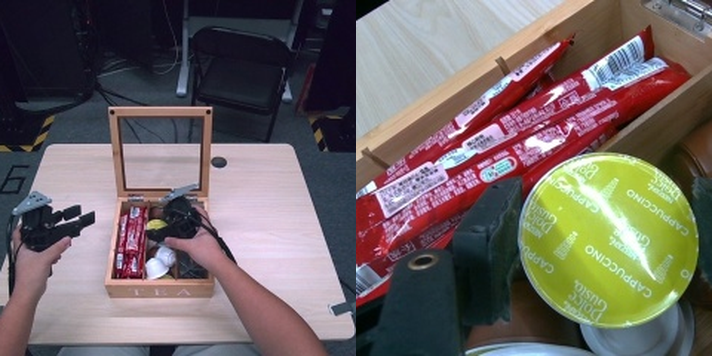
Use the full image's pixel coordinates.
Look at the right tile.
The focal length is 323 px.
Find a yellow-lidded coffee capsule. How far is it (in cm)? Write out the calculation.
Position in the image: (608, 237)
Edge pixels: (519, 240), (697, 240)
Span in pixels = 697 - 519 = 178 px
Actual span ≈ 4.5 cm
Distance from the camera = focal length × actual span / span in pixels = 323 × 4.5 / 178 = 8.2 cm
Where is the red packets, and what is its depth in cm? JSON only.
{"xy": [487, 148], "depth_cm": 12.2}
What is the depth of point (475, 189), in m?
0.112
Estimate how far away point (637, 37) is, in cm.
14.8
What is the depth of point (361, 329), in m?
0.061
